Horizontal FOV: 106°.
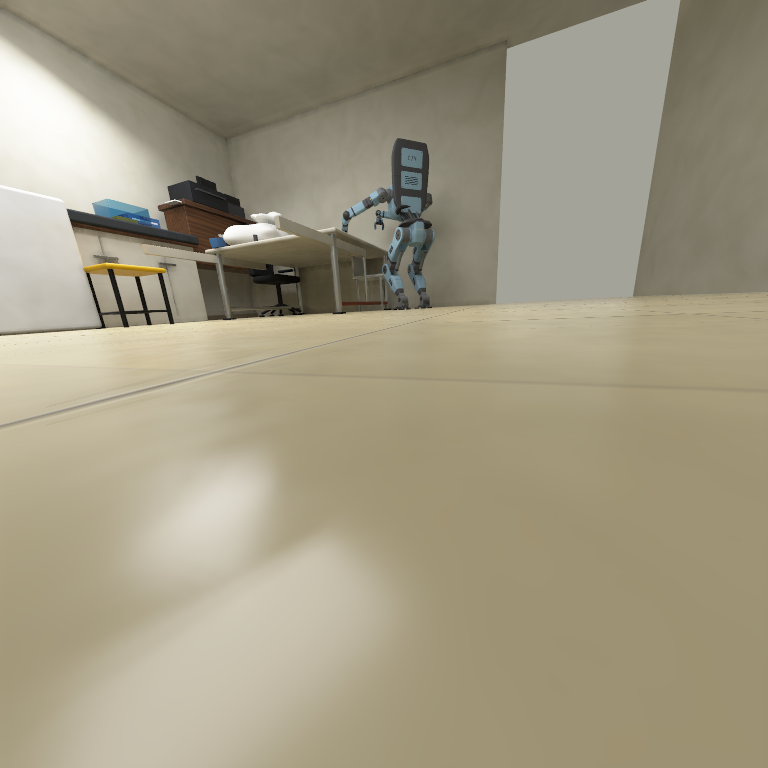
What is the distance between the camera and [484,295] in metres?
3.721

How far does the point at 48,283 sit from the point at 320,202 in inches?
126.44

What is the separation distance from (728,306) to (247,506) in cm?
93.1

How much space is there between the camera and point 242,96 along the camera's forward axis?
3.576 metres

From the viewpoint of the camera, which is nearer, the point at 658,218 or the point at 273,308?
the point at 658,218

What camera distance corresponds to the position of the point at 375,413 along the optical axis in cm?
10.7

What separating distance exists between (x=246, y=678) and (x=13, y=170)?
4526mm

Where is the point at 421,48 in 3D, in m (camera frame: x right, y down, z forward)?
(0.400, -3.577, 3.053)

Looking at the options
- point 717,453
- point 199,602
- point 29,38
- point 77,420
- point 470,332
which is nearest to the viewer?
point 199,602

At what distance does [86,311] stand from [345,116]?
3770 mm

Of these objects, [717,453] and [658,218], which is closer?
[717,453]

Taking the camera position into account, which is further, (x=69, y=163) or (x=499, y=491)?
(x=69, y=163)

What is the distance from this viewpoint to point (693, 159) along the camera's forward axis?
232.1cm

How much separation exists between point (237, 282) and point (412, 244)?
3.203m

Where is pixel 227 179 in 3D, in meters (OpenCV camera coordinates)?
(-2.459, -3.214, 4.500)

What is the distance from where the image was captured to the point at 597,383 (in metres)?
0.128

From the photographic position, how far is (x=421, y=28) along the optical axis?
283.3 cm

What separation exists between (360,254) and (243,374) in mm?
3351

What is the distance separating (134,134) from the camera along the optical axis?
3344 mm

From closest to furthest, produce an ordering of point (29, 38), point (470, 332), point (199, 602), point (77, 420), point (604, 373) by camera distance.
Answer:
1. point (199, 602)
2. point (77, 420)
3. point (604, 373)
4. point (470, 332)
5. point (29, 38)

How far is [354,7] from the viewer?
2599 millimetres

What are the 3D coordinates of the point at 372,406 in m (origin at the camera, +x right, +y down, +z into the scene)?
(-0.005, 0.009, 0.115)

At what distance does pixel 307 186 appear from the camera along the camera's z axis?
4.172 metres
